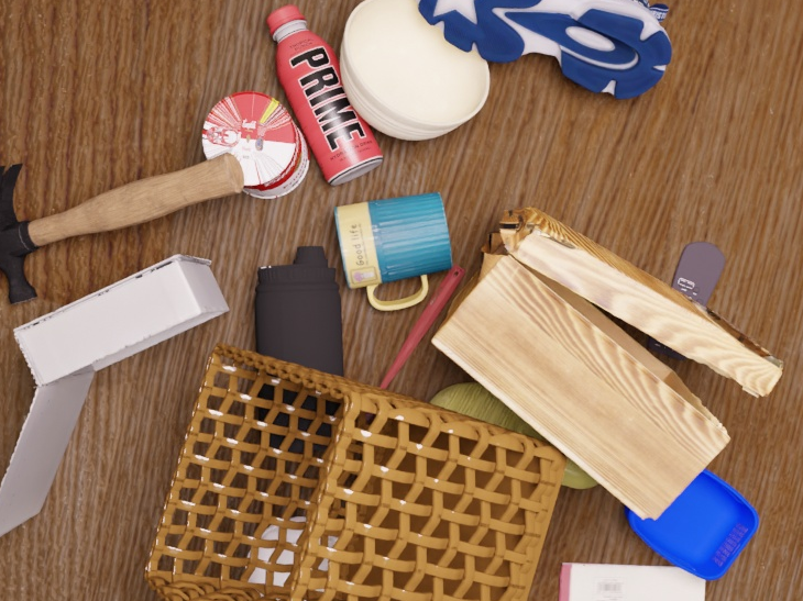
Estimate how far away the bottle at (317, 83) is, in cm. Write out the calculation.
Opposite edges: (277, 8), (359, 177)
Real size across the view ≈ 18.7 cm
Size in pixels = sqrt((359 - 277)^2 + (177 - 8)^2) = 188 px
Focal length ≈ 1010 px
Distance from the camera = focal length * real size / size in pixels = 1010 * 18.7 / 188 = 100.5 cm
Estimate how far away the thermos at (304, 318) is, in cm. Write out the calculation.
Opposite edges: (302, 246), (302, 366)
Real size across the view ≈ 12.0 cm
Size in pixels = 366 - 246 = 120 px
Distance from the camera = focal length * real size / size in pixels = 1010 * 12.0 / 120 = 101.0 cm
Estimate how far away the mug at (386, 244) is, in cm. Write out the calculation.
Opposite edges: (384, 199), (402, 309)
Real size across the view ≈ 11.2 cm
Size in pixels = sqrt((402 - 384)^2 + (309 - 199)^2) = 111 px
Distance from the camera = focal length * real size / size in pixels = 1010 * 11.2 / 111 = 101.9 cm
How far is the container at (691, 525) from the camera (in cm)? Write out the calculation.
Opposite edges: (626, 509), (718, 579)
Real size across the view ≈ 11.7 cm
Size in pixels = sqrt((718 - 626)^2 + (579 - 509)^2) = 116 px
Distance from the camera = focal length * real size / size in pixels = 1010 * 11.7 / 116 = 101.9 cm
